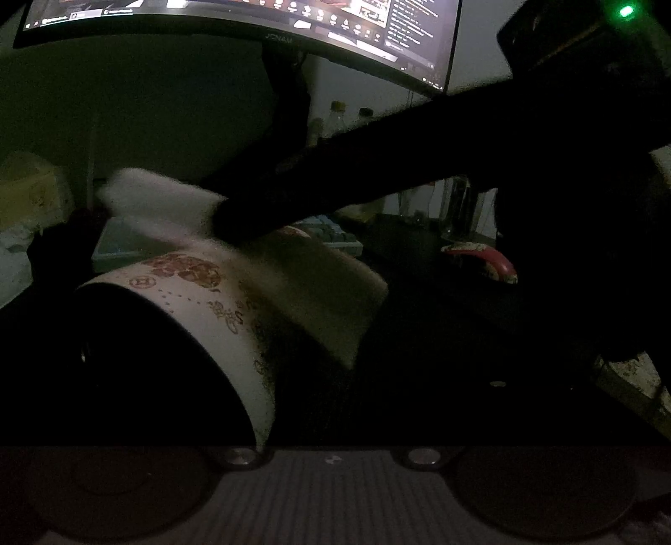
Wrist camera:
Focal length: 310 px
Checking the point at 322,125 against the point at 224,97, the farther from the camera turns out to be the point at 322,125.
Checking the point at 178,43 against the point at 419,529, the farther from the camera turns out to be the point at 178,43.
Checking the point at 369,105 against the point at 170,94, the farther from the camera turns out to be the point at 369,105.
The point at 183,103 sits 43.8 cm from the camera.
